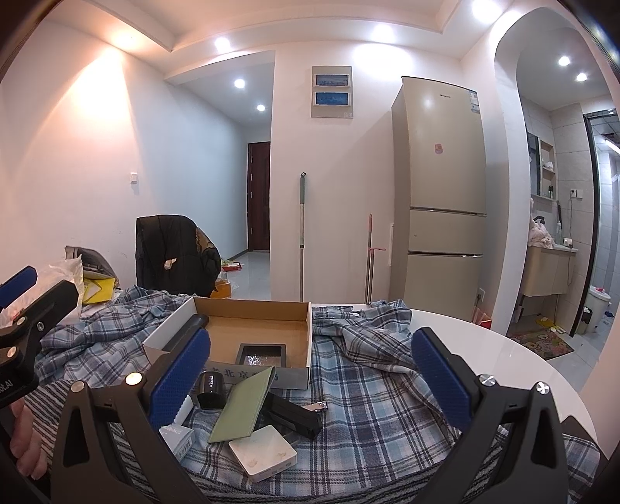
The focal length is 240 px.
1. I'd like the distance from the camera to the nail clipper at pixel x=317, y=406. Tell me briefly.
Estimated at 234 millimetres.
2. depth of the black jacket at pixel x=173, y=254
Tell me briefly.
Its depth is about 1427 millimetres.
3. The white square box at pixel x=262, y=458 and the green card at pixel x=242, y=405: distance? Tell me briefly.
approx 65 millimetres
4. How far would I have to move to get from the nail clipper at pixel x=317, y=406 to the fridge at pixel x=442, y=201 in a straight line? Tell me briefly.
~1292 millimetres
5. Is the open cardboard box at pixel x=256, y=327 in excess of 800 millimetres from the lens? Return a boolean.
false
